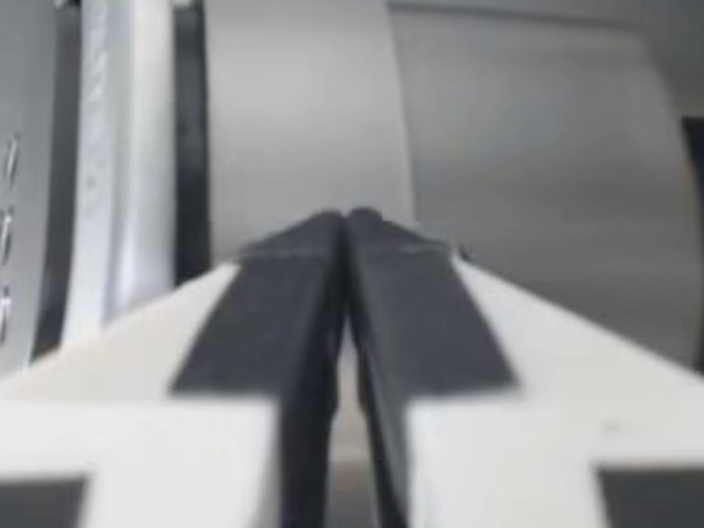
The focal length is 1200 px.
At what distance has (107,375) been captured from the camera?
0.245ft

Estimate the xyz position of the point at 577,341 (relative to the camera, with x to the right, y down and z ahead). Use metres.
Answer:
(0.015, 0.005, 0.080)

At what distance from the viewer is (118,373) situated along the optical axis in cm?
7.5

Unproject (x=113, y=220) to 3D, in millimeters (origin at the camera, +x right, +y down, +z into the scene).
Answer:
(-31, -6, 153)

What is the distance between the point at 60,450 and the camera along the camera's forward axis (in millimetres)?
65

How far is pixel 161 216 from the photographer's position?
0.154 m

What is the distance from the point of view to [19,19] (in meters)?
0.400

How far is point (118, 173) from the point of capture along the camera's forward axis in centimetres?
15.4

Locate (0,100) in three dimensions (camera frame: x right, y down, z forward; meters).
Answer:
(-0.122, -0.057, 0.413)

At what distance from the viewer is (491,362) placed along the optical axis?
3.02 inches

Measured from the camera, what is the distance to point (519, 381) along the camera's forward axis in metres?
0.074

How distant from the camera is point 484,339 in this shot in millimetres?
81
